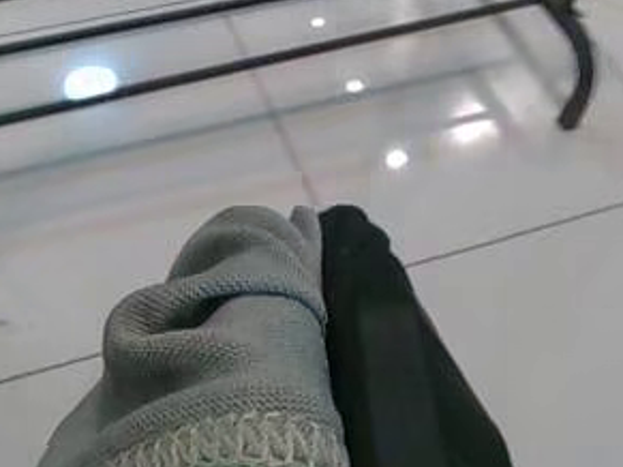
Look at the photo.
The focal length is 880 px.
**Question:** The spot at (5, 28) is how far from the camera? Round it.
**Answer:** About 120cm from the camera.

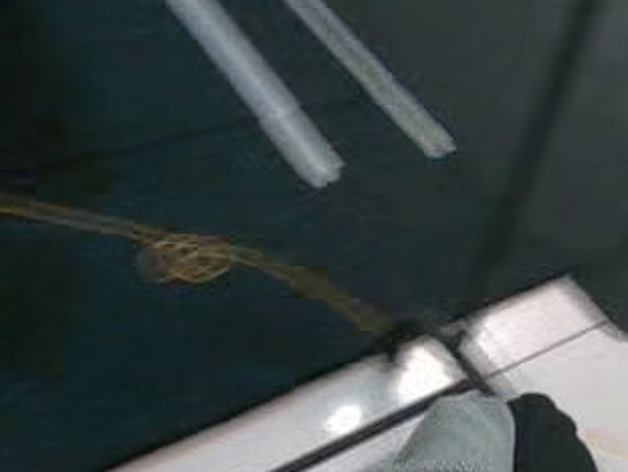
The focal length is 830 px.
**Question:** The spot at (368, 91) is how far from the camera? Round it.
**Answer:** About 133cm from the camera.

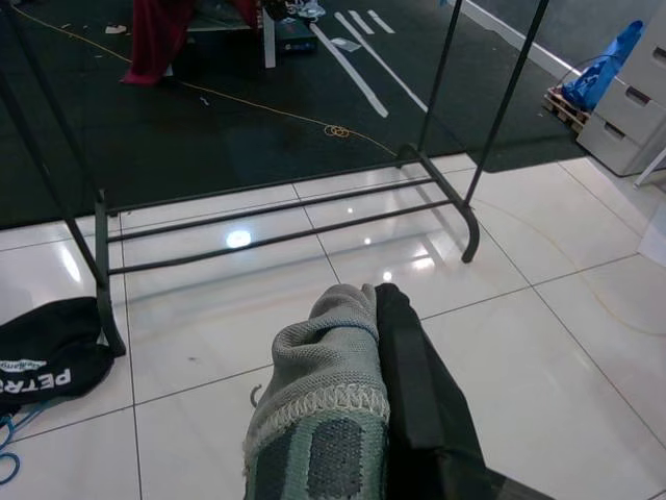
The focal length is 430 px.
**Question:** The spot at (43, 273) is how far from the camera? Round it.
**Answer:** About 106cm from the camera.

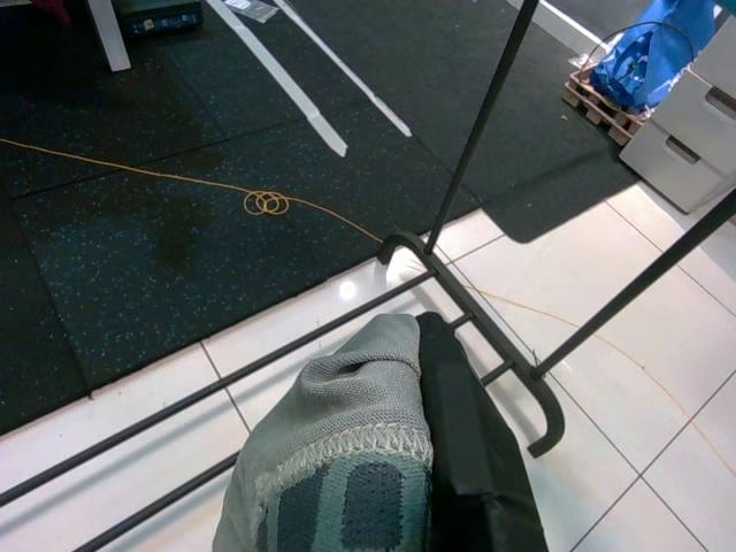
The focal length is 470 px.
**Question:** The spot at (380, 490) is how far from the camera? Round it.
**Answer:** About 6cm from the camera.

